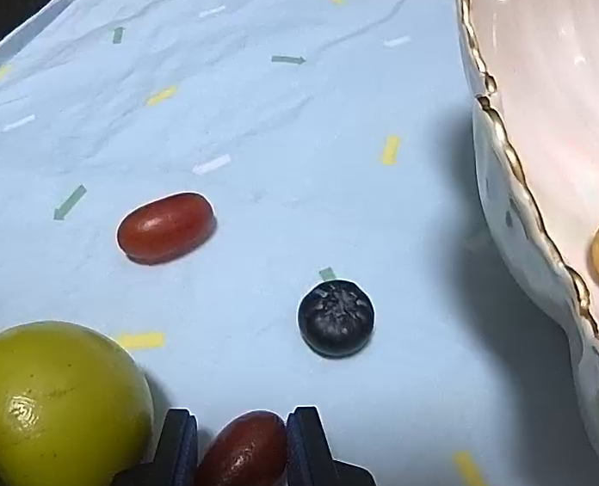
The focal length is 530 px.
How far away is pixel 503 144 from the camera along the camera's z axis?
9.4 centimetres

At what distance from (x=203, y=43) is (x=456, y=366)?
18.4 cm

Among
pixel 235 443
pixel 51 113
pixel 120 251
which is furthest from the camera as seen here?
pixel 51 113

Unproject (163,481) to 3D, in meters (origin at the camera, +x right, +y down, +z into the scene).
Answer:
(-0.024, 0.043, 0.087)

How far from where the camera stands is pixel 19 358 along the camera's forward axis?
0.320 feet

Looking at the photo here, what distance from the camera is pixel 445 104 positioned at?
209mm

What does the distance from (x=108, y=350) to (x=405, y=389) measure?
7.8 cm

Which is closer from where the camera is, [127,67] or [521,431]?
[521,431]

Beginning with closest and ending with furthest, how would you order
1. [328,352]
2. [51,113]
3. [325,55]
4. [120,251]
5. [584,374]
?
1. [584,374]
2. [328,352]
3. [120,251]
4. [51,113]
5. [325,55]

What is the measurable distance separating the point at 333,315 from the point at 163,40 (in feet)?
0.564

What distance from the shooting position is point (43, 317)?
151mm

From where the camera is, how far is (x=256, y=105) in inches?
8.20

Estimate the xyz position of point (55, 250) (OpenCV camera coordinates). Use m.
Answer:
(-0.082, 0.002, 0.166)

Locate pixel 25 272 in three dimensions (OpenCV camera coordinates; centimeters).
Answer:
(-9.1, 0.9, 16.1)

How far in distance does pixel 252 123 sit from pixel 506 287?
0.111 meters

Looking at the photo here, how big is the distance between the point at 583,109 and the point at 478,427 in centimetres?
13.3

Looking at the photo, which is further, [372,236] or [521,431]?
[372,236]

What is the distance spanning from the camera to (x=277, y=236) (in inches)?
6.66

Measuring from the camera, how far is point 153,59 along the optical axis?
0.231m

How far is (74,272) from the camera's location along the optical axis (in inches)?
6.33

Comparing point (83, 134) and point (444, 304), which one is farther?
point (83, 134)

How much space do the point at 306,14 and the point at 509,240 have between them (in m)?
0.185

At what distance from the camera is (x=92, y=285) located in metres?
0.158
